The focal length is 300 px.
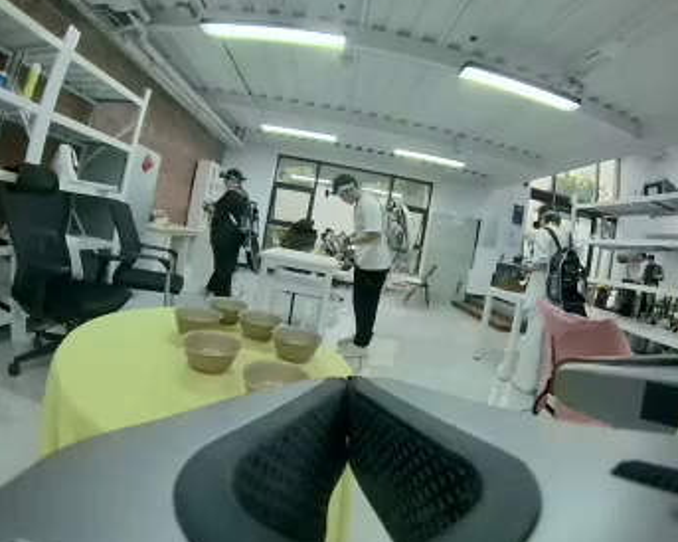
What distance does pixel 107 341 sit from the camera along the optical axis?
0.537 m

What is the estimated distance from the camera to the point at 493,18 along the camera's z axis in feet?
5.817

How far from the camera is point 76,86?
69.83 inches

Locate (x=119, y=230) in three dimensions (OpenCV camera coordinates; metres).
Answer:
(-1.574, -0.251, 1.870)

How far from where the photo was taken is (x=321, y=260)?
2492 millimetres

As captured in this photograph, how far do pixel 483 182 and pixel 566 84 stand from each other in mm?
2909

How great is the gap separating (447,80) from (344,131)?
7.276ft

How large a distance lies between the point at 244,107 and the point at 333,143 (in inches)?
64.63

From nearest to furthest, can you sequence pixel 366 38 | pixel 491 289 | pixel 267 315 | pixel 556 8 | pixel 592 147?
1. pixel 267 315
2. pixel 556 8
3. pixel 366 38
4. pixel 491 289
5. pixel 592 147

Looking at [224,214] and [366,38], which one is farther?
[224,214]

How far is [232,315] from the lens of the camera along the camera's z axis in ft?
2.635

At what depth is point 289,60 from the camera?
300.4cm

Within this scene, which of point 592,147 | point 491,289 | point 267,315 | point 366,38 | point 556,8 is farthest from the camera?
point 592,147

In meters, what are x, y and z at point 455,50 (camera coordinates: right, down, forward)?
(1.122, -2.068, 2.283)

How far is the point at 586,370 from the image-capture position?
138 millimetres

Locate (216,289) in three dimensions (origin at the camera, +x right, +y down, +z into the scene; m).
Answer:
(-1.471, 0.247, 3.499)

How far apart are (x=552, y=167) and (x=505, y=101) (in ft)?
7.807

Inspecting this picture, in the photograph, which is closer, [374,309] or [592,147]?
[374,309]

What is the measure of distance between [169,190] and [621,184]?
11.265 metres

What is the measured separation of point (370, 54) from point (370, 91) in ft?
2.874

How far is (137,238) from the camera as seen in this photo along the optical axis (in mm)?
2233

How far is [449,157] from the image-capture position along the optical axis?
15.610 feet

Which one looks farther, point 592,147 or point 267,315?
point 592,147
